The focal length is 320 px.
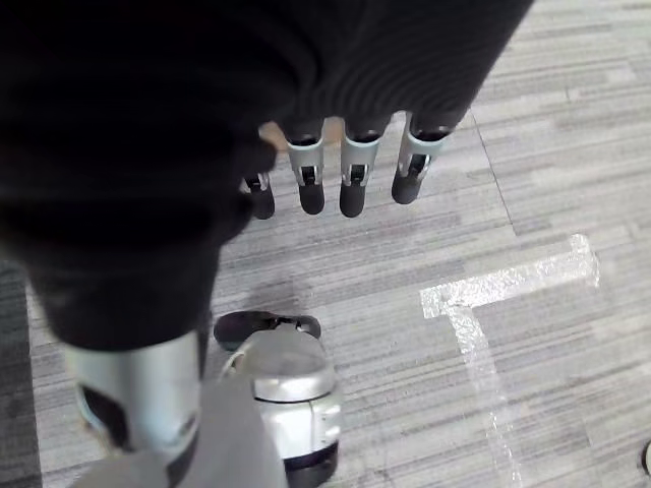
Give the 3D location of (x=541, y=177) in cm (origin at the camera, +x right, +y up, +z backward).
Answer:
(48.6, 17.4, -67.4)

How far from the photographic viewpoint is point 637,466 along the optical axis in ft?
1.834

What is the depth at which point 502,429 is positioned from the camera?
1.794 ft

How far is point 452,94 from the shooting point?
0.294 feet

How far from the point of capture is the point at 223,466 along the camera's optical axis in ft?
0.598

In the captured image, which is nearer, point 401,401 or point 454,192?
point 401,401

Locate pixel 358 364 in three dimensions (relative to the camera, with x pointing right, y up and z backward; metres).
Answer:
(0.083, -0.176, -0.543)

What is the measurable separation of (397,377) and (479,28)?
21.75 inches

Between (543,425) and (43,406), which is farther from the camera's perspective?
(543,425)

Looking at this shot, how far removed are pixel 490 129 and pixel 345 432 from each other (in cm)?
67.5

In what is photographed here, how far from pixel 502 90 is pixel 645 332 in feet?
1.865

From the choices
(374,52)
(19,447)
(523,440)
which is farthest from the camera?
(523,440)

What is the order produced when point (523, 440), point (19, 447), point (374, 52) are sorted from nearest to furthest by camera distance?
point (374, 52), point (19, 447), point (523, 440)

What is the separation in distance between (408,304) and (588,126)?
60.7 cm

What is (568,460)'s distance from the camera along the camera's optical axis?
54.9cm

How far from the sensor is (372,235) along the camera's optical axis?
599 mm

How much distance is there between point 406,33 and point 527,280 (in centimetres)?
67.9

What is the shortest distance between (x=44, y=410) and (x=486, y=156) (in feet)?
2.989

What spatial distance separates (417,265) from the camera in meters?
0.593

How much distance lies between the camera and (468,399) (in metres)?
0.550

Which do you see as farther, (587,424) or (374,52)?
(587,424)

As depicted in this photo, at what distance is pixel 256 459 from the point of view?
0.678 ft

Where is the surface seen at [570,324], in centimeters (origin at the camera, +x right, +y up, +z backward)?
(48.3, -11.9, -59.6)
